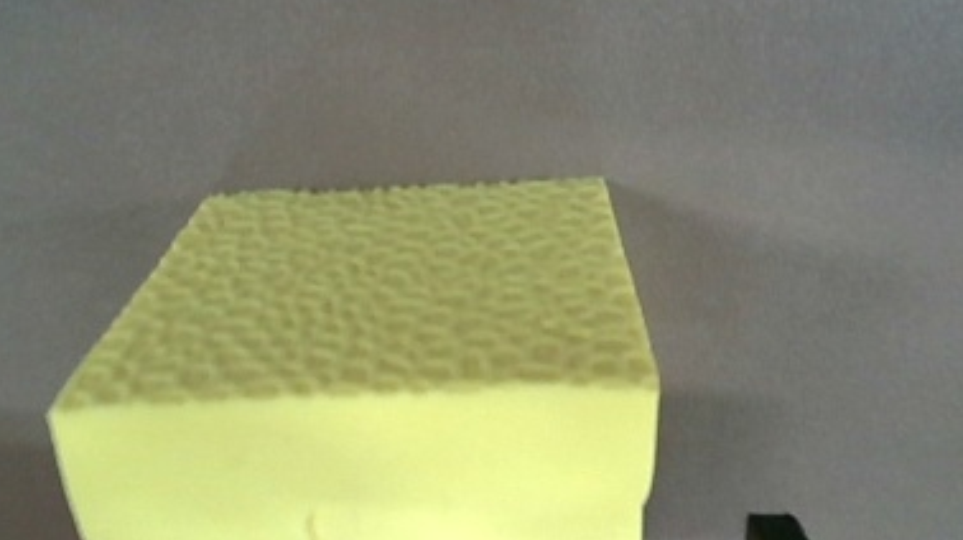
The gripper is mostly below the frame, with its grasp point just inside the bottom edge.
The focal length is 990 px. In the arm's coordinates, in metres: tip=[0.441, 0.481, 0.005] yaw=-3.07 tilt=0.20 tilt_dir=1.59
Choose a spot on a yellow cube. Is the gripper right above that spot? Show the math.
Yellow cube: pixel (373, 457)
Going straight down, the gripper lands at: (463, 507)
Offset right in the image: about -0.003 m
Offset up in the image: about 0.051 m
Image right, in the arm's axes = (cos(yaw), sin(yaw)) = (cos(-3.07), sin(-3.07)) = (-0.997, -0.072)
Image up, in the arm's axes = (-sin(yaw), cos(yaw)) = (0.072, -0.997)
Move = offset right * image right + offset up * image up = -0.003 * (-0.997, -0.072) + 0.051 * (0.072, -0.997) = (0.007, -0.051) m
Goal = tip + move = (0.441, 0.481) + (0.007, -0.051) = (0.448, 0.430) m
Length of the move = sqrt(0.007^2 + (-0.051)^2) = 0.051 m
Lined up (within 0.02 m)? 0.051 >= 0.02, so no
